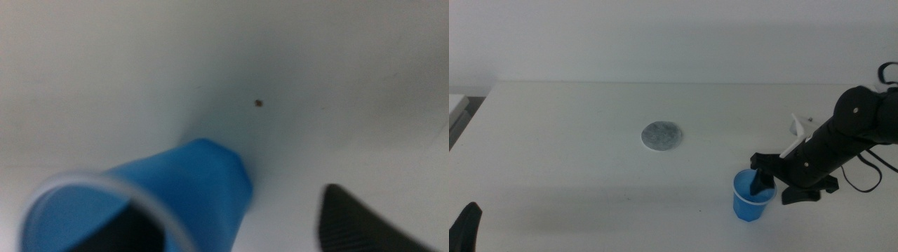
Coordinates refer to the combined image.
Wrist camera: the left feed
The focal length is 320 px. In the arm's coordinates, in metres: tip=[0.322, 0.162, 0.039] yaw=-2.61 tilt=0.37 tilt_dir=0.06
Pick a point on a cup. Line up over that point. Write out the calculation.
Cup: pixel (161, 196)
Going straight down, the gripper lands at: (262, 179)
Gap right in the image ≈ -0.025 m
Gap up in the image ≈ 0.008 m (measured parallel to the ground, though from here the point appears below the landing spot)
Image right, in the arm's axes = (cos(yaw), sin(yaw)) = (cos(-2.61), sin(-2.61)) = (-0.862, -0.507)
Image up, in the arm's axes = (-sin(yaw), cos(yaw)) = (0.507, -0.862)
Move = gap right · image right + gap up · image up = -0.025 · (-0.862, -0.507) + 0.008 · (0.507, -0.862) = (0.026, 0.006) m
New position = tip + move = (0.322, 0.162) + (0.026, 0.006) = (0.348, 0.168) m
Length of the move = √(0.026² + 0.006²) = 0.027 m
Lined up before the move (within 0.02 m)? 0.027 ≥ 0.02, so no
